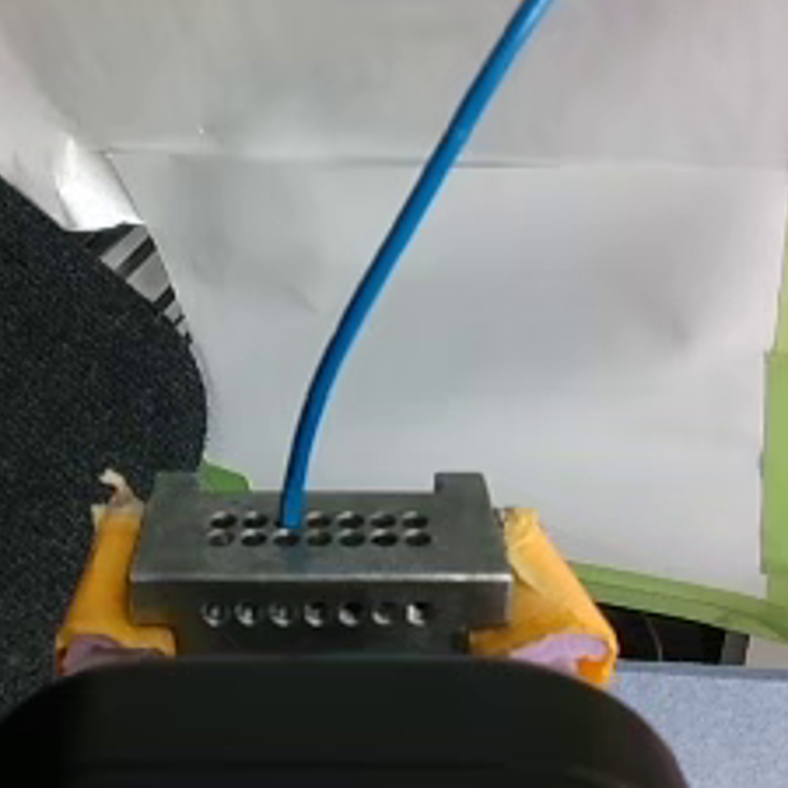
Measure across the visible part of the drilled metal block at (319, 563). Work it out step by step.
True size ≈ 4.1 cm
Endpoints: (134, 563), (506, 563)
Apparent size = 506 − 134 = 372 px
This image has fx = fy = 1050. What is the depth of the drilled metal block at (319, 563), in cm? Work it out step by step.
Depth = focal length × true size / apparent size = 1050 × 4.1 / 372 = 11.6 cm
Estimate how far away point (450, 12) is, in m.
0.325
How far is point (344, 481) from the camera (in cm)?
49.5
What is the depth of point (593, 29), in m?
0.304
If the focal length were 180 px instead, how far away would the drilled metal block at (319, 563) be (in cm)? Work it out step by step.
Depth = focal length × true size / apparent size = 180 × 4.1 / 372 = 2.0 cm
